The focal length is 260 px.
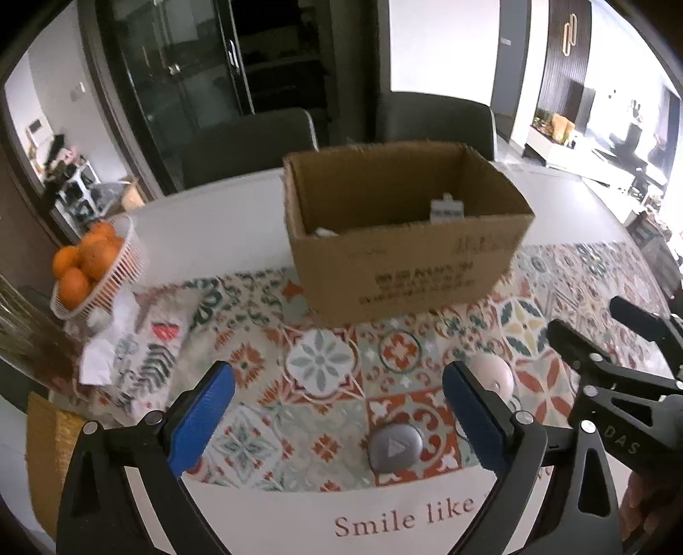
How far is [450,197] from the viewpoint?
1.080 feet

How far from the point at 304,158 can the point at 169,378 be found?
308 mm

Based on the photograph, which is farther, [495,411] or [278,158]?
[278,158]

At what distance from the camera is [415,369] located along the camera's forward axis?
0.276 metres

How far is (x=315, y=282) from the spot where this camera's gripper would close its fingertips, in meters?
0.109

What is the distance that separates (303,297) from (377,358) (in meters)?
0.124

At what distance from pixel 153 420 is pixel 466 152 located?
1.247 feet

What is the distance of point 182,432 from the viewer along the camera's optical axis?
0.064 meters

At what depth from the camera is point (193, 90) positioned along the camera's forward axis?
0.945 m

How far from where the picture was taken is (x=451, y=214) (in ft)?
1.057

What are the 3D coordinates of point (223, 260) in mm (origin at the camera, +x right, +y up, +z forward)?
(-185, 48, 392)

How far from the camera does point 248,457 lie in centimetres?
23.0

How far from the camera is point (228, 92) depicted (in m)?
1.008

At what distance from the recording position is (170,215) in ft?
1.604

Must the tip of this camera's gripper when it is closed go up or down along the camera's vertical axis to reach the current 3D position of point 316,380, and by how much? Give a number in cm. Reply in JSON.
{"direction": "down", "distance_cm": 6.5}

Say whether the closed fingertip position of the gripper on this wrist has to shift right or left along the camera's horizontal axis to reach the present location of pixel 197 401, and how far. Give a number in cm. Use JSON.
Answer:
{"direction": "left", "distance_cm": 5.1}

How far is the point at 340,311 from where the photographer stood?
277 millimetres

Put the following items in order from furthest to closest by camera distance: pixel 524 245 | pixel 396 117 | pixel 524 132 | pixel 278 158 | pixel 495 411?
pixel 524 132 > pixel 396 117 > pixel 278 158 > pixel 524 245 > pixel 495 411

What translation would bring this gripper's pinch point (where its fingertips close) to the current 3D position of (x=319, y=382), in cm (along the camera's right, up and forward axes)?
(-2.0, -6.7, 14.6)

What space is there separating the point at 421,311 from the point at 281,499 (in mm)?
271

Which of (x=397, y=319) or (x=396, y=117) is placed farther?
(x=396, y=117)

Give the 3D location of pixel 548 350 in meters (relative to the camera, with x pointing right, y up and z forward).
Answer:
(0.284, -0.082, 0.263)

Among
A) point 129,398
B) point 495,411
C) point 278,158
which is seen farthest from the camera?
point 278,158

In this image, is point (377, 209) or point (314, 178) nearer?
point (314, 178)

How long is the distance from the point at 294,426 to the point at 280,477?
0.062 m

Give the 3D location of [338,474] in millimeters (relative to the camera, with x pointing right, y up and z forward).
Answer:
(0, -186, 218)

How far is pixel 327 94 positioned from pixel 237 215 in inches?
49.07
